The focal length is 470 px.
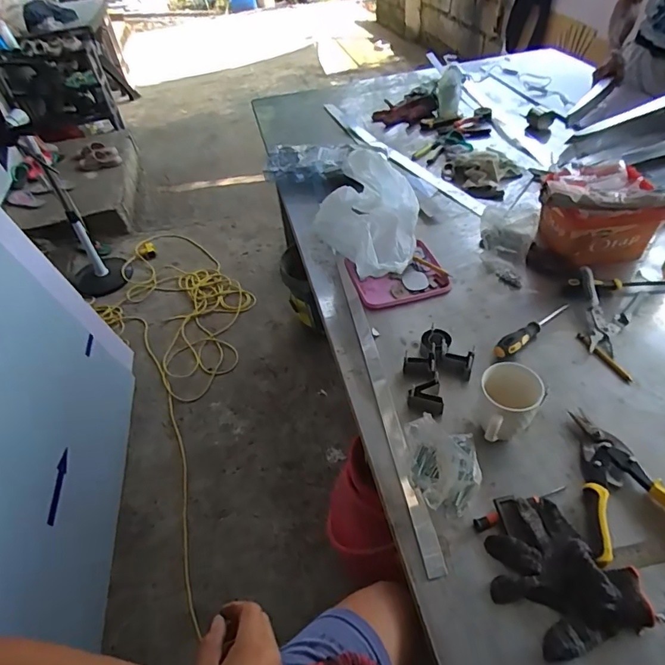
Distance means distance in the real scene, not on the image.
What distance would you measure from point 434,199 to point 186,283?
4.662ft

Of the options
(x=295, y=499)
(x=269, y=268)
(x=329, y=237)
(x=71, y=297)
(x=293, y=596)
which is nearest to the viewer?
(x=329, y=237)

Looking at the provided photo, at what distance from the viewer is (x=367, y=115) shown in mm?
1677

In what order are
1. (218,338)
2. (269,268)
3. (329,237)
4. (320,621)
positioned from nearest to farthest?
1. (320,621)
2. (329,237)
3. (218,338)
4. (269,268)

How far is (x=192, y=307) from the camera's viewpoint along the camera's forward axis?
2129 mm

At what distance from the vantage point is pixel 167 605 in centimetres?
128.5

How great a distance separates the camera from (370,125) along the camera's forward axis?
5.121 feet

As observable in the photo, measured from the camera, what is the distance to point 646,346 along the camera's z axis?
81.6 cm

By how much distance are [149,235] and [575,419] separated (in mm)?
2299

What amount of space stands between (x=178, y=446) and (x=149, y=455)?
0.318ft

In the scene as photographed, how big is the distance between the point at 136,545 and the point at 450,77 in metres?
1.75

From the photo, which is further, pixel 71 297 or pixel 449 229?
pixel 71 297

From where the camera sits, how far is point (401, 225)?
0.90 m

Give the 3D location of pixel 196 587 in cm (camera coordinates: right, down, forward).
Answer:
(-37.9, 71.2, 130.5)

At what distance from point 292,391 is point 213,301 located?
0.65 m

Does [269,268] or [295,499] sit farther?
[269,268]

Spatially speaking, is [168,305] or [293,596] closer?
[293,596]

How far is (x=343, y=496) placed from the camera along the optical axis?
104.1cm

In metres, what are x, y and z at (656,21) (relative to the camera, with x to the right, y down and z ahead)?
(1.000, -0.957, 1.438)

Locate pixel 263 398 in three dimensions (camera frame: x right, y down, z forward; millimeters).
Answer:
(-257, 246, 1746)

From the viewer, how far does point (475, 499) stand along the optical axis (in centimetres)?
65.0

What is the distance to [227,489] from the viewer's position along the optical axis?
4.866 feet

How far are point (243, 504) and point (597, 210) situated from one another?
1.22 m
